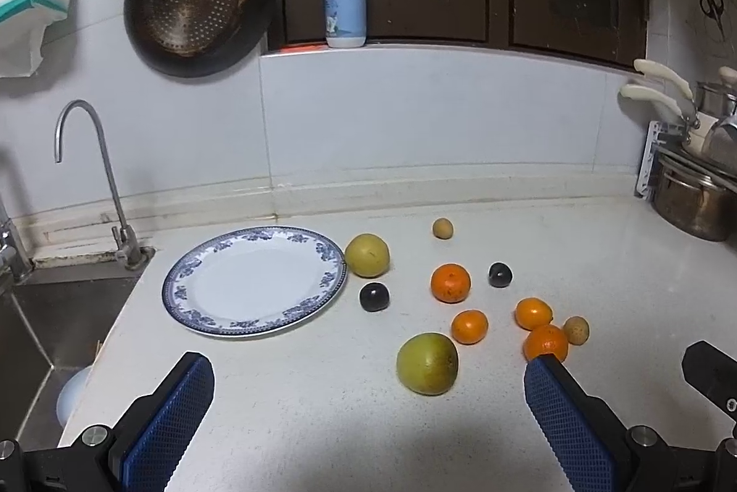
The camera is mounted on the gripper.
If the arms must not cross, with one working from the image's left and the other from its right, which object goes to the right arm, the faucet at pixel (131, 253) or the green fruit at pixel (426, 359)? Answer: The green fruit
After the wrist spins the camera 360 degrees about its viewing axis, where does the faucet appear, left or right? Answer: Left
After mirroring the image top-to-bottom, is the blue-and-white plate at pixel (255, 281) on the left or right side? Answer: Left
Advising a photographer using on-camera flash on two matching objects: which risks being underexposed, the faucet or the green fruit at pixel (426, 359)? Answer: The faucet
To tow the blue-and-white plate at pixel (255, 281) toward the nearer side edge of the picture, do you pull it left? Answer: Yes
